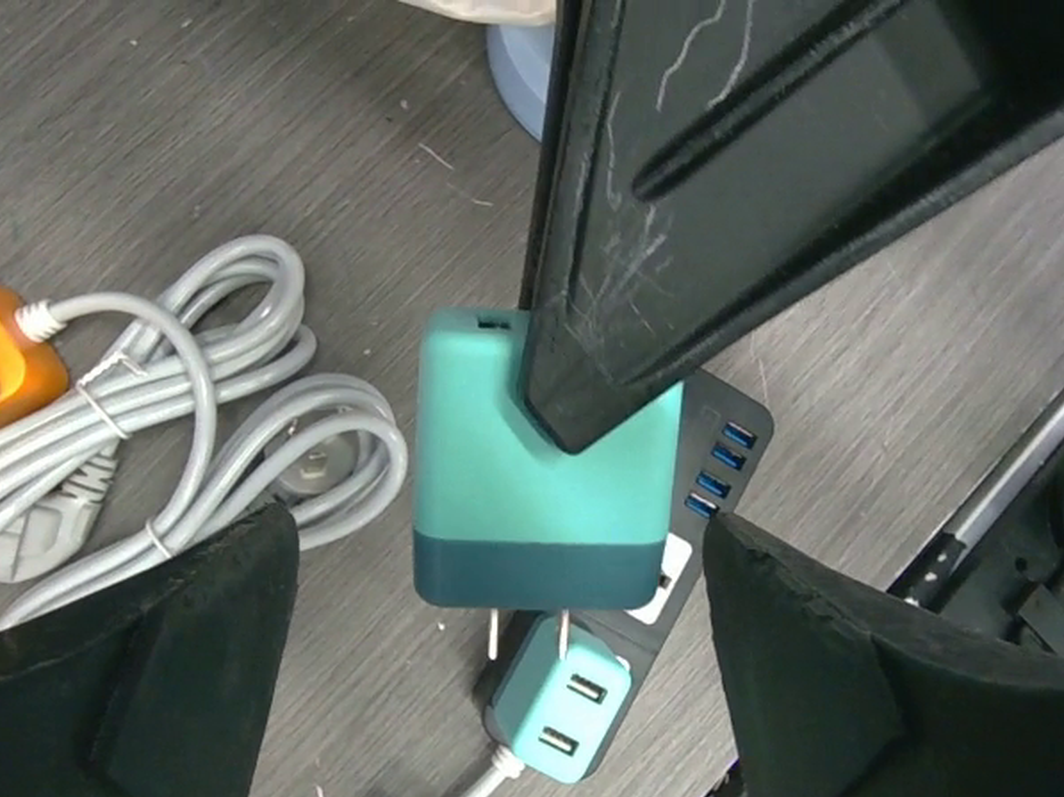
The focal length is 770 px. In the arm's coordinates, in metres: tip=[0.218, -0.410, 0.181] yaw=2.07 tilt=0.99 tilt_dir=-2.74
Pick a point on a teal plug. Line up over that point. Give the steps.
Teal plug: at (540, 530)
Where the gripper would land: (498, 525)
Gap right in the image ≈ 0.002 m
Gap up in the image ≈ 0.000 m
Image right, in the arm's axes = (cos(yaw), sin(yaw)) = (cos(2.07), sin(2.07)) = (-0.479, 0.878)
Image up, in the arm's axes = (-sin(yaw), cos(yaw)) = (-0.878, -0.479)
Move = gap right × image right + gap up × image up = 0.002 × (-0.479, 0.878) + 0.000 × (-0.878, -0.479) = (-0.001, 0.002) m
New position = tip + move = (0.218, -0.410) + (-0.001, 0.002) = (0.217, -0.408) m
Distance to move = √((-0.001)² + 0.002²) = 0.002 m
Lined up to begin with (within 0.02 m)? 0.002 < 0.02, so yes
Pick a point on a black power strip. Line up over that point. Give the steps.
Black power strip: at (724, 419)
Where the gripper would land: (498, 525)
Gap right in the image ≈ 0.103 m
Gap up in the image ≈ 0.039 m
Image right, in the arm's axes = (cos(yaw), sin(yaw)) = (cos(2.07), sin(2.07)) = (-0.479, 0.878)
Image up, in the arm's axes = (-sin(yaw), cos(yaw)) = (-0.878, -0.479)
Move = gap right × image right + gap up × image up = 0.103 × (-0.479, 0.878) + 0.039 × (-0.878, -0.479) = (-0.084, 0.072) m
New position = tip + move = (0.218, -0.410) + (-0.084, 0.072) = (0.134, -0.338) m
Distance to move = √((-0.084)² + 0.072²) = 0.111 m
Lined up to begin with (within 0.02 m)? 0.111 ≥ 0.02, so no
